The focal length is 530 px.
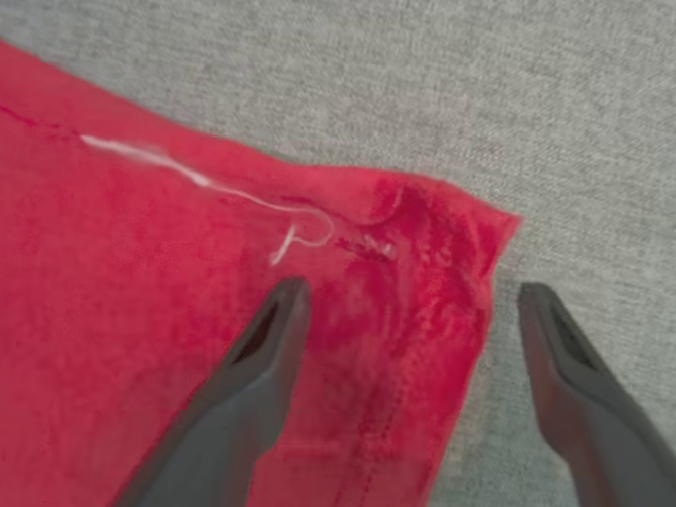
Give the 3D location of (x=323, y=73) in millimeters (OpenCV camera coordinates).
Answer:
(-3, -39, 114)

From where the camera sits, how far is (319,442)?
0.114m

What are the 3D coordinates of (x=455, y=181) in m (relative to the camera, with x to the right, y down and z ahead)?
(0.026, -0.016, 0.113)

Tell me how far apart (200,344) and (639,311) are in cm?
9.7

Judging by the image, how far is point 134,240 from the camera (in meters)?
0.112

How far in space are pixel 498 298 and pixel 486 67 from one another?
5.1 centimetres

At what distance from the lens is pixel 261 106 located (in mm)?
114

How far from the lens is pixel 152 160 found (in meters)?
0.111

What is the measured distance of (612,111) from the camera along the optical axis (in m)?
0.112

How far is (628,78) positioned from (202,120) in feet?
0.312

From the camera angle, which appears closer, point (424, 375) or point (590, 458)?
point (590, 458)

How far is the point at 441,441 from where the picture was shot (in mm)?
114

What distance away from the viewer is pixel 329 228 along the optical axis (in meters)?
0.110

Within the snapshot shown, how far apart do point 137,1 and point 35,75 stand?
2.6cm

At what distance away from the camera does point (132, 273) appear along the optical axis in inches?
4.44

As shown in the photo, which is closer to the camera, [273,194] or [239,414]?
[239,414]

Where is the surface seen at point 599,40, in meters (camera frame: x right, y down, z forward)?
(0.059, -0.048, 0.112)

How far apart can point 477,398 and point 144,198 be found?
0.272 feet

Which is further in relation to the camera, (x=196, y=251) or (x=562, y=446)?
(x=196, y=251)

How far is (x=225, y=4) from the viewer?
0.374ft

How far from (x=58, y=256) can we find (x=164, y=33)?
0.052 m
